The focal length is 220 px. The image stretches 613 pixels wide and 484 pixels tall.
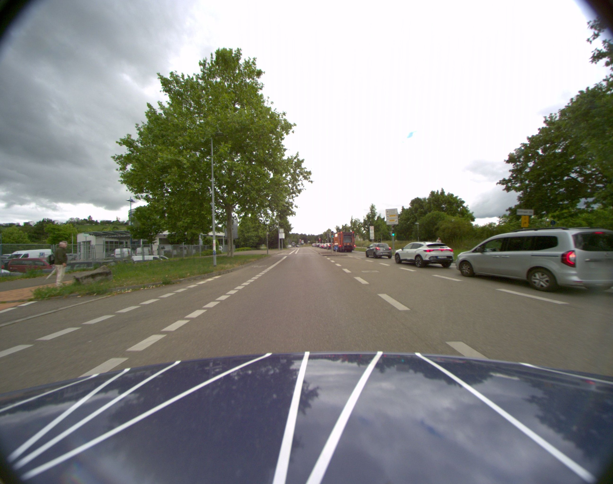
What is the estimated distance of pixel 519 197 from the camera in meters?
18.6

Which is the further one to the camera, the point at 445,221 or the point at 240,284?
the point at 445,221

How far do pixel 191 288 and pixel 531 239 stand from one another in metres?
11.7

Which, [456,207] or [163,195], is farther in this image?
[456,207]

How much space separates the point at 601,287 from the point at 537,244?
1556 millimetres

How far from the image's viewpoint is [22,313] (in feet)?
18.7

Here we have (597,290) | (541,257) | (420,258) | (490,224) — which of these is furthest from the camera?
(490,224)

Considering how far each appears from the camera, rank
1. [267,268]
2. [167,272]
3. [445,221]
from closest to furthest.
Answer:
[167,272]
[267,268]
[445,221]

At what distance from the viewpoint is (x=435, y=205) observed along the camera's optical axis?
35.0 meters

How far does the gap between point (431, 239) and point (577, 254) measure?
28407 millimetres

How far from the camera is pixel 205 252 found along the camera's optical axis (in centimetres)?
3096

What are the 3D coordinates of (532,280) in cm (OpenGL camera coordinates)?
(667, -106, -638)

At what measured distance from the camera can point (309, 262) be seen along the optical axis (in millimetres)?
18231

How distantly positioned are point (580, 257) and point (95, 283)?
48.7ft

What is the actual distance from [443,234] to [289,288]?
2678 centimetres

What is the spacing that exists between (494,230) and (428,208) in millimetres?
12274

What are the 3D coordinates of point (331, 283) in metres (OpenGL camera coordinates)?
(0.98, -1.62, -8.91)

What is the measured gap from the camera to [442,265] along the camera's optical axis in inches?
460

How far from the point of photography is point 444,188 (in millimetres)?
35425

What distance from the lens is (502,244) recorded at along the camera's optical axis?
7653 millimetres

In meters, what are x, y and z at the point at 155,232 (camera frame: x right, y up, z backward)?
(-23.86, 1.79, -33.70)

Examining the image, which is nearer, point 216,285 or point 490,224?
point 216,285

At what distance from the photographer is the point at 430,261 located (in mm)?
11757
